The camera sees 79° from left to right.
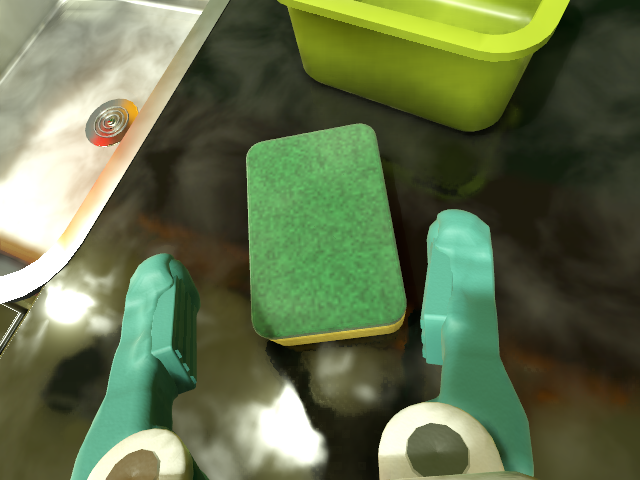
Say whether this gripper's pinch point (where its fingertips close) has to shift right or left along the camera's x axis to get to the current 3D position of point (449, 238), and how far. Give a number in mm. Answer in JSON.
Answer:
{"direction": "right", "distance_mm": 37}

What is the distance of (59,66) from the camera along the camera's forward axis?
52.5 cm

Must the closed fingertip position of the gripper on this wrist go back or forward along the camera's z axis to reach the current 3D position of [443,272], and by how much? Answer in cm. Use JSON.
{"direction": "back", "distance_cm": 2.9}

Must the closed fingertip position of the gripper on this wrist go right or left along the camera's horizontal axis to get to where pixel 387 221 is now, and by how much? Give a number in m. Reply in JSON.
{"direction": "right", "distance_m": 0.031}

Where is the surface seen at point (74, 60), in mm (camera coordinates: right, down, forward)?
(-330, -241, 524)

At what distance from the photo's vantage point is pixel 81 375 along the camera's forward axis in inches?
7.40

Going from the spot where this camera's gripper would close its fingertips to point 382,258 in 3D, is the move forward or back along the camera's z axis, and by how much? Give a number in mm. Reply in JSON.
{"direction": "forward", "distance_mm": 28}

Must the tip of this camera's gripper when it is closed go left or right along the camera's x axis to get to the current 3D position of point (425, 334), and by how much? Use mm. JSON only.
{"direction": "right", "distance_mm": 27}

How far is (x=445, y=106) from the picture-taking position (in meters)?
0.187

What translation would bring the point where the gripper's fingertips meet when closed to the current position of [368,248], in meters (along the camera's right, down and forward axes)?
(0.023, -0.003, 0.030)

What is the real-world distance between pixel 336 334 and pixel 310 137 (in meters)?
0.087

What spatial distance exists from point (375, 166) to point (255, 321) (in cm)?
8.0

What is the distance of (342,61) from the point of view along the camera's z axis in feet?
0.645

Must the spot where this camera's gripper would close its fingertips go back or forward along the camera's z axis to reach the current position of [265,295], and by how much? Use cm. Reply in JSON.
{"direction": "forward", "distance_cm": 3.0}

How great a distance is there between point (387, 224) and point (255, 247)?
55mm

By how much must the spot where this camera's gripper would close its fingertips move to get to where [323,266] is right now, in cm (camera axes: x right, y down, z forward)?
(0.5, 0.4, 3.1)

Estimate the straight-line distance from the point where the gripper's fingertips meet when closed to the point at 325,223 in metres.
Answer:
0.040

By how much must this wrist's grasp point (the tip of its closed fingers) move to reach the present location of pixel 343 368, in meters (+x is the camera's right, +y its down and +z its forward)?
(0.014, 0.049, 0.046)

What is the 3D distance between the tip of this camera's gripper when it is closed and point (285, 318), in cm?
3.6

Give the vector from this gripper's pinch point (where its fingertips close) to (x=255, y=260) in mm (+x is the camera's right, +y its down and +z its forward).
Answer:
(-22, 2, 36)
